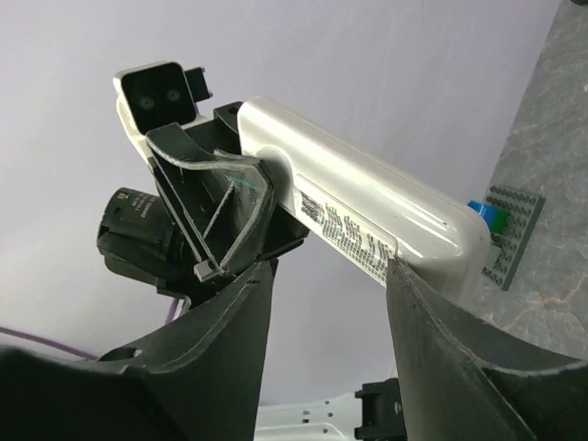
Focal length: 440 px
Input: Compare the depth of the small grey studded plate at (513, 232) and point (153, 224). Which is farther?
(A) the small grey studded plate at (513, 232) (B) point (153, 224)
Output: (A) the small grey studded plate at (513, 232)
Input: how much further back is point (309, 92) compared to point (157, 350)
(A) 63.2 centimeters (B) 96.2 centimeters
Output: (A) 63.2 centimeters
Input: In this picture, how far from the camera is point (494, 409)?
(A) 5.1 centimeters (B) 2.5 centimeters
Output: (A) 5.1 centimeters
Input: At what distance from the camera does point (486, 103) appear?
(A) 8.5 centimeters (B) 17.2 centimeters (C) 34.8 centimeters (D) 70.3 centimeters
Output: (D) 70.3 centimeters
